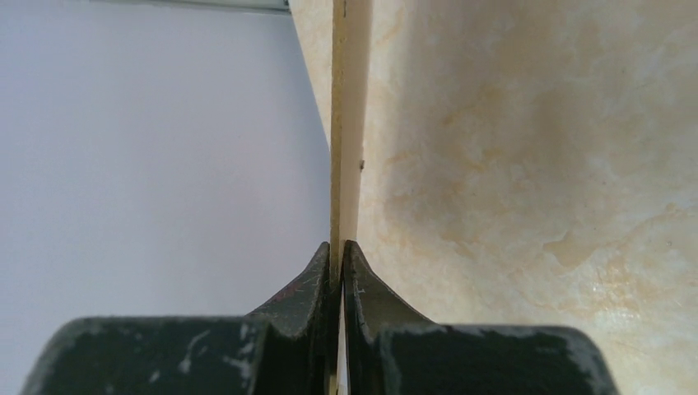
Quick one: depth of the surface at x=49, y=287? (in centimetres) Depth: 41.4 cm.
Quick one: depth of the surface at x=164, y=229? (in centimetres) Depth: 48.7 cm.
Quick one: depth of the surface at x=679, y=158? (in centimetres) Depth: 23.0 cm.
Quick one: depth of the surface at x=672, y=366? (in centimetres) Depth: 25.6 cm.
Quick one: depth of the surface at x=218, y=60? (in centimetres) Depth: 56.8 cm.
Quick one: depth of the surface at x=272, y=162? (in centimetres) Depth: 58.7 cm.
